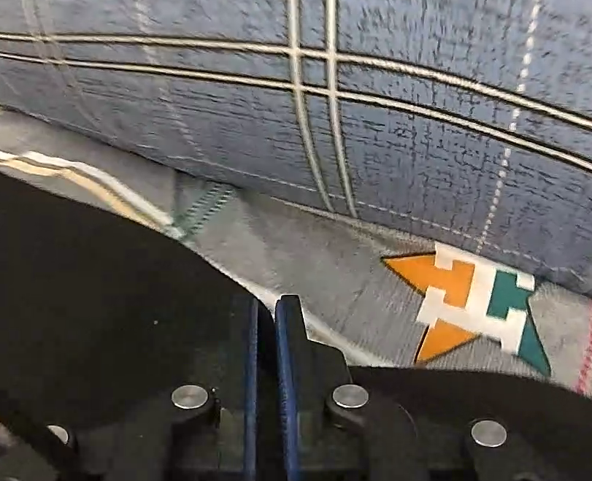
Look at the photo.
### Let me know the depth of the point at [321, 153]. Report lengths in millimetres.
About 226 mm.

### Let me know the depth of the point at [262, 239]. Report lengths in millimetres.
About 253 mm.

### Let me know the depth of the point at [579, 203]. Report lengths in millimetres.
About 179 mm.

